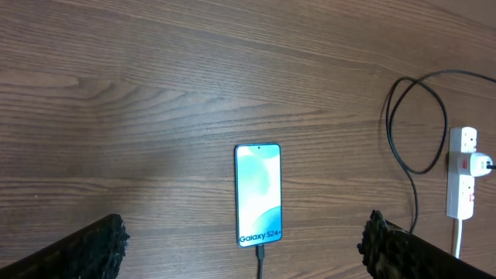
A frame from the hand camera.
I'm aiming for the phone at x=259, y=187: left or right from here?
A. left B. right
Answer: B
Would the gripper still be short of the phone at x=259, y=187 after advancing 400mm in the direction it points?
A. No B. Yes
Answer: A
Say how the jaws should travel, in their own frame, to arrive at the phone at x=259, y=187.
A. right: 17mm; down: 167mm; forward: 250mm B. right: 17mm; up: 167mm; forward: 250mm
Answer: A
